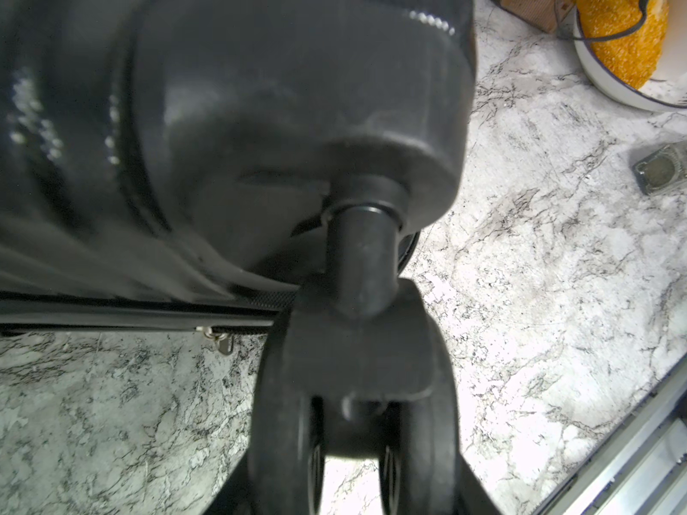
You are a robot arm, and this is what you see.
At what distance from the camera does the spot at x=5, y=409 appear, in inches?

about 8.4 inches

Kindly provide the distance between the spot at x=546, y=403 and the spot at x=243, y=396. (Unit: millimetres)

about 267 millimetres

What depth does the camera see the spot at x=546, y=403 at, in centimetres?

about 25.8 centimetres

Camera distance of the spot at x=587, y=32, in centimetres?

about 34.6 centimetres

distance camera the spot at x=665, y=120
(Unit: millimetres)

about 367 millimetres

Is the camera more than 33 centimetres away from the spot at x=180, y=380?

no

